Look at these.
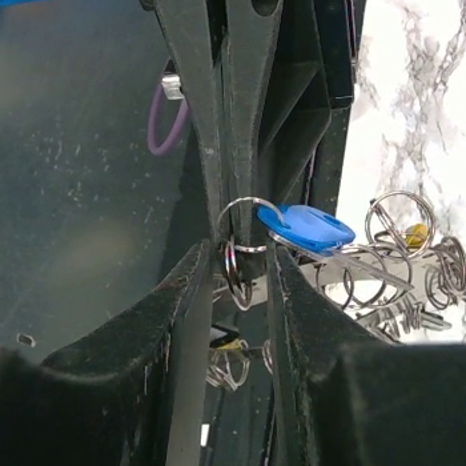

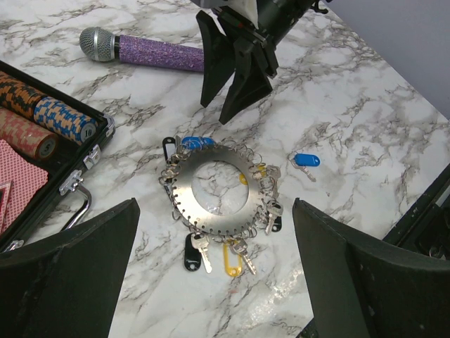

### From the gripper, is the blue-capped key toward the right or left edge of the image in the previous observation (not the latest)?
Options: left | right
right

